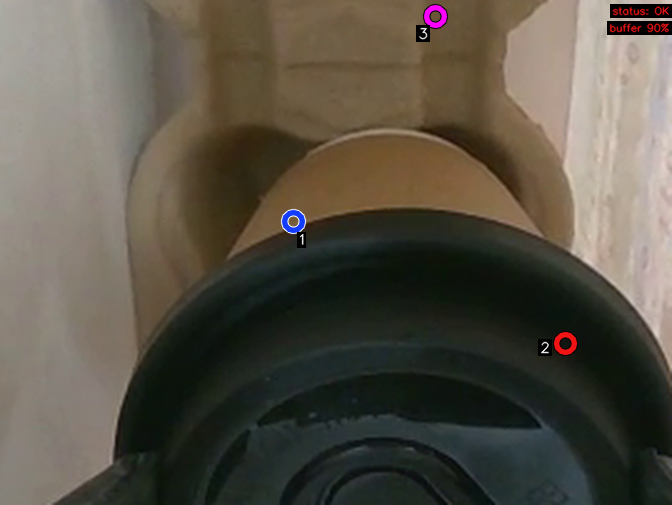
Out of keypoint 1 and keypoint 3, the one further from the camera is keypoint 3.
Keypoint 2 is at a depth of 136 mm.
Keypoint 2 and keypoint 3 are 108 mm apart.
